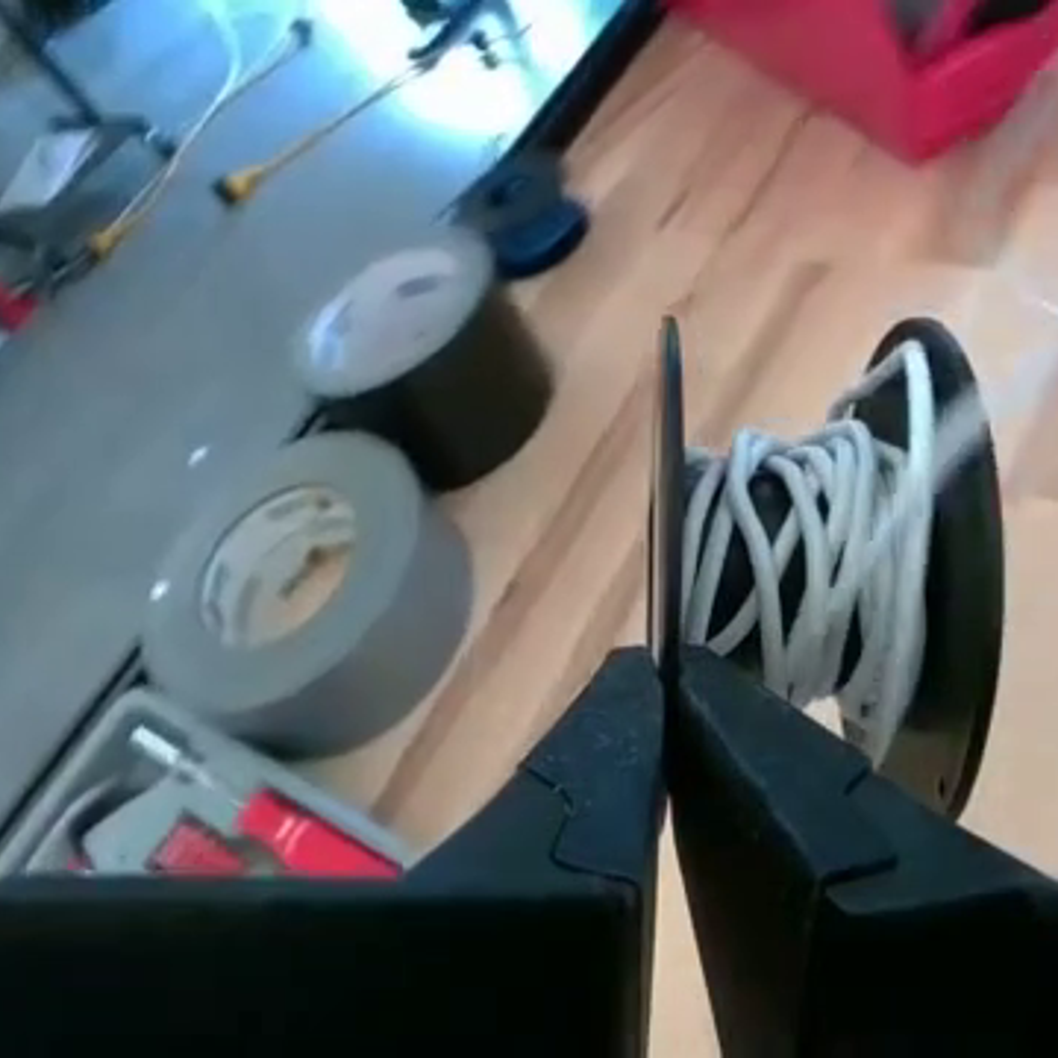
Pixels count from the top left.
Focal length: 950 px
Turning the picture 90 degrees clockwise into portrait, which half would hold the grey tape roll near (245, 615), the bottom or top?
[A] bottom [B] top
B
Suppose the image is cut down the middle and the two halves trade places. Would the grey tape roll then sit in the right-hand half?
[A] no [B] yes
B
